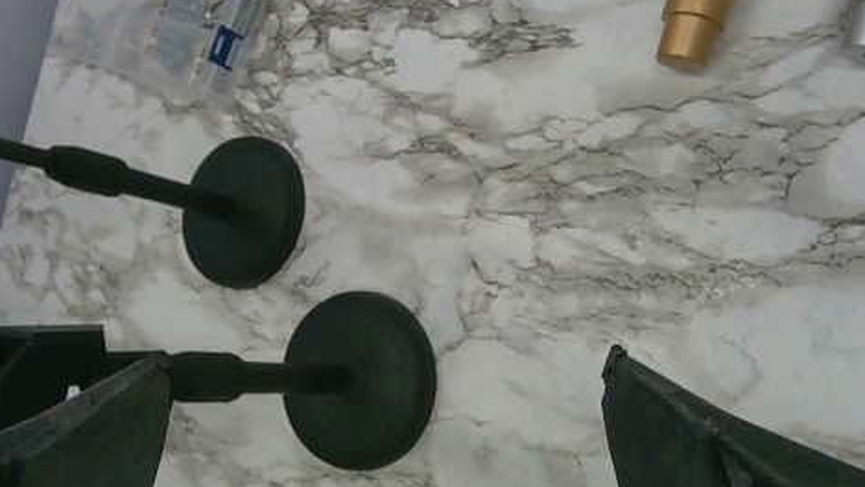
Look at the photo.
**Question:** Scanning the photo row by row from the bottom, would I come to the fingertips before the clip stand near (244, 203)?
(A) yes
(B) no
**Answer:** (A) yes

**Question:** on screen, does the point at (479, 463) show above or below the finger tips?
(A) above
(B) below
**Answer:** (B) below

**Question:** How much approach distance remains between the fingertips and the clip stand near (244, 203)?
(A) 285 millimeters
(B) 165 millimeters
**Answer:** (A) 285 millimeters

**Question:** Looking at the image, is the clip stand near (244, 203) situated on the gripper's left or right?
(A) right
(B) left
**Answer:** (B) left

